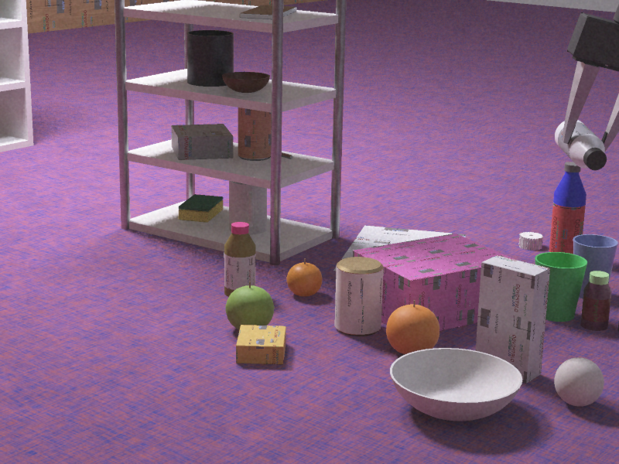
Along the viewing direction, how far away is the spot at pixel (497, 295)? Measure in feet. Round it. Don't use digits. five feet
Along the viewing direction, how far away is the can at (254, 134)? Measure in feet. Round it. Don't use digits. seven feet
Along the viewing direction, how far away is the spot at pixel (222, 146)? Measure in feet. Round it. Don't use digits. seven feet
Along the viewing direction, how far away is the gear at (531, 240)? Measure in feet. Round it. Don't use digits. seven feet
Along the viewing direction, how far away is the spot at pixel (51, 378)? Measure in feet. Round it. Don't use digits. five feet
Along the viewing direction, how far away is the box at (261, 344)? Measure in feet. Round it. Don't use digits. six feet
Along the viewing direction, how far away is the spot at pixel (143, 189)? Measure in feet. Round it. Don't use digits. nine feet
